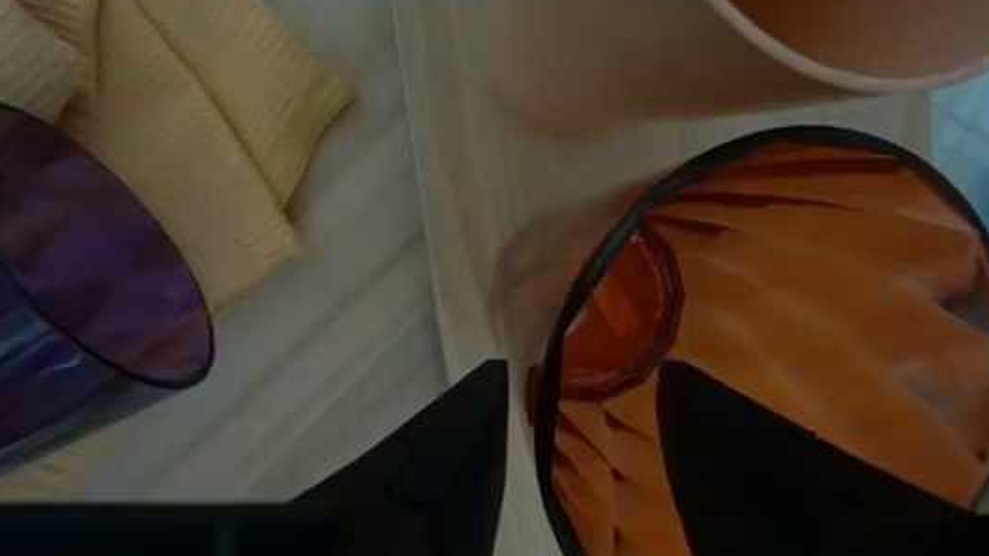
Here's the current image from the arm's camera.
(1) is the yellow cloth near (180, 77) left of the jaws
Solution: yes
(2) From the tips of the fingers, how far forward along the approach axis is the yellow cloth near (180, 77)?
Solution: 115 millimeters
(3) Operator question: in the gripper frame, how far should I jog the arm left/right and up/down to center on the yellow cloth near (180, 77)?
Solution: 129 millimeters to the left / 54 millimeters up
